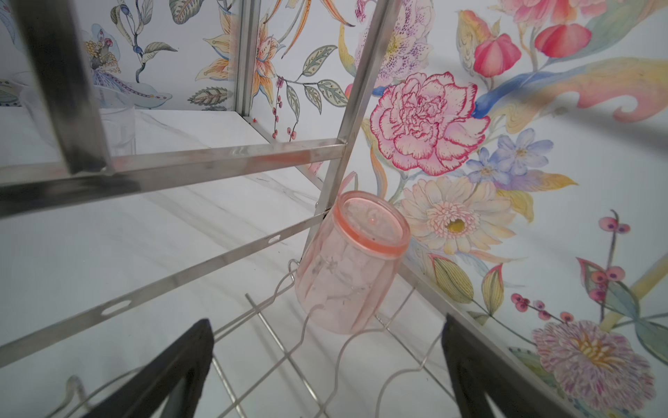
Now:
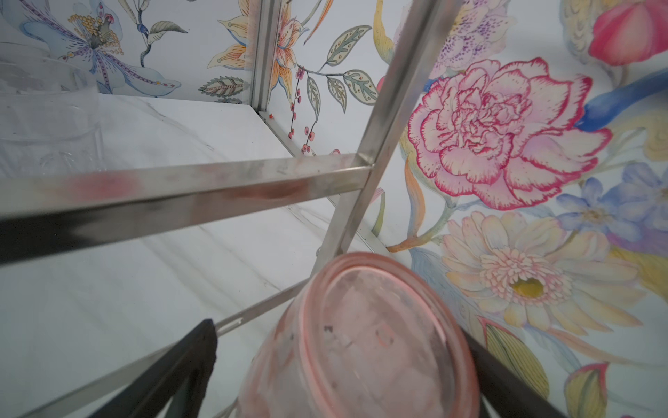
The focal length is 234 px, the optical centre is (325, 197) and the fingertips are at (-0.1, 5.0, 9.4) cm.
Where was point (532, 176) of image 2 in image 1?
[451, 150]
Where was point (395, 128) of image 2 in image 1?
[356, 122]
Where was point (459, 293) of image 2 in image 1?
[415, 240]
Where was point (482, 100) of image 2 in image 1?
[418, 100]
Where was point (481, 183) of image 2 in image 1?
[422, 159]
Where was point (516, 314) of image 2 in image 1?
[451, 246]
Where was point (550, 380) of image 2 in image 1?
[473, 285]
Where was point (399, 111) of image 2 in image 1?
[359, 108]
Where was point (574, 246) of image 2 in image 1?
[478, 193]
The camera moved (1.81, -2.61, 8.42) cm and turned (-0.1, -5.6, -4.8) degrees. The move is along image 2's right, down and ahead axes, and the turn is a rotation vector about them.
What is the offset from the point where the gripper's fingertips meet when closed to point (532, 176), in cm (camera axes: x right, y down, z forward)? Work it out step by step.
In image 1: (451, 150)
Lens distortion: small
Without the rotation = (451, 150) rotated by (0.1, 5.6, 4.8) degrees = (486, 159)
Disparity in x = 486 − 532 = -46 px
Pixels from centre = 486 − 325 = 161 px
Depth = (focal length × move right − pixels from centre × move ahead) ÷ disparity = (234 × 1.81 − 161 × 8.42) ÷ (-46) = (423.54 − 1355.62) ÷ (-46) = -932.08 ÷ (-46) = 20.3 cm
Right of the camera = (x − centre x) × depth ÷ focal length = (532 − 325) × 20.3 ÷ 234 = 18.0 cm
Down from the camera = (y − centre y) × depth ÷ focal length = (176 − 197) × 20.3 ÷ 234 = -1.8 cm
From the fingertips = (right, down, depth) − fingertips = (18.0, -1.8, 20.3) − (-0.1, 5.0, 9.4) = (18.1, -6.8, 10.9) cm
Between the fingers? no
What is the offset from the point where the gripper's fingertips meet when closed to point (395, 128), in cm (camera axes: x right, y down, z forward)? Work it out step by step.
In image 1: (356, 122)
Lens distortion: small
Without the rotation = (356, 122) rotated by (0.1, 5.6, 4.8) degrees = (386, 124)
Disparity in x = 386 − 395 = -9 px, too small to triangulate
Estimated depth ≈ 10.0 cm
Right of the camera = (x − centre x) × depth ÷ focal length = (395 − 325) × 10.0 ÷ 234 = 3.0 cm
Down from the camera = (y − centre y) × depth ÷ focal length = (128 − 197) × 10.0 ÷ 234 = -2.9 cm
From the fingertips = (right, down, depth) − fingertips = (3.0, -2.9, 10.0) − (-0.1, 5.0, 9.4) = (3.1, -7.9, 0.6) cm
Between the fingers? no
